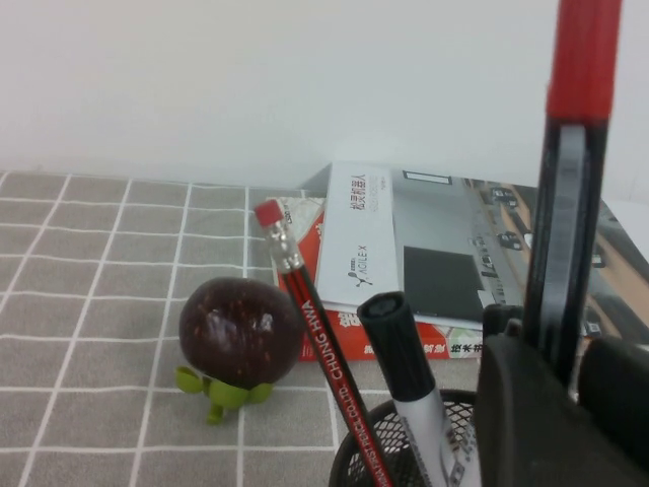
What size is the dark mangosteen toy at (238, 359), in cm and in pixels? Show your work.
True size: about 6.5 cm
Opposite edges: (235, 409), (244, 279)
Apparent size = sqrt((244 - 235)^2 + (409 - 279)^2) = 130 px
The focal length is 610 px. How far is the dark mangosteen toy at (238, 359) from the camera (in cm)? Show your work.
Distance from the camera = focal length * true size / apparent size = 610 * 6.5 / 130 = 30.5 cm
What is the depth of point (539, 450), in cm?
6.6
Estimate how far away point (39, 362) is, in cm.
34.2
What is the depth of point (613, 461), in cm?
6.3
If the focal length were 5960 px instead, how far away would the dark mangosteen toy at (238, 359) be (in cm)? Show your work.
Distance from the camera = focal length * true size / apparent size = 5960 * 6.5 / 130 = 298.0 cm
